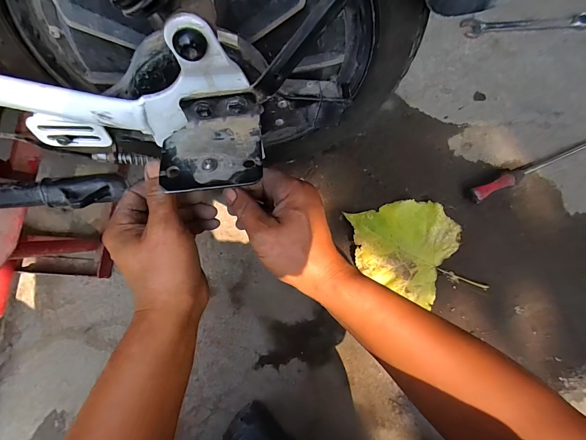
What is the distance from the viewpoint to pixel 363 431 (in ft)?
1.60

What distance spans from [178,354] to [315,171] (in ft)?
1.31

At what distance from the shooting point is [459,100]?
597 mm

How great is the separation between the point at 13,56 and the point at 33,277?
451 mm

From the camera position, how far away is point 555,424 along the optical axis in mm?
228

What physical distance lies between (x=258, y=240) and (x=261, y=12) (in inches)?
6.73

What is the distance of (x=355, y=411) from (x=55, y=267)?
1.841 feet

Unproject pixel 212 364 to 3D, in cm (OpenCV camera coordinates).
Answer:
(-12.9, 23.2, 51.9)

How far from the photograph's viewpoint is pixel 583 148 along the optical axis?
0.55 meters

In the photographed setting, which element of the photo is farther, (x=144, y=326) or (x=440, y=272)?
(x=440, y=272)

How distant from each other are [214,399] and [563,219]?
0.65 meters

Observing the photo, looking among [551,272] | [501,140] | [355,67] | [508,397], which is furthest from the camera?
[501,140]

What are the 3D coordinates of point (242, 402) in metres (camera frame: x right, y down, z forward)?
(-0.080, 0.288, 0.508)

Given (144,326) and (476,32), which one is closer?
(144,326)

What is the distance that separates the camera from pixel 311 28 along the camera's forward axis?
0.19 m

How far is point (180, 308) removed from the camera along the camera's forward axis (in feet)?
0.84

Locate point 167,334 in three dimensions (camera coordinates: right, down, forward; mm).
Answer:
(-96, 88, 250)

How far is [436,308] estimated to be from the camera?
1.724 ft

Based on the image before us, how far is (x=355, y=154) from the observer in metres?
0.59

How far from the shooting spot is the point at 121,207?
0.28 m

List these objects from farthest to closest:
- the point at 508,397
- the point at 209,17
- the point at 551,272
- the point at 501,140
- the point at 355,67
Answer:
1. the point at 501,140
2. the point at 551,272
3. the point at 355,67
4. the point at 508,397
5. the point at 209,17

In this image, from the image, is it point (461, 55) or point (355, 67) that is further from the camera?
point (461, 55)

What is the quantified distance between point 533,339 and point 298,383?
1.255ft
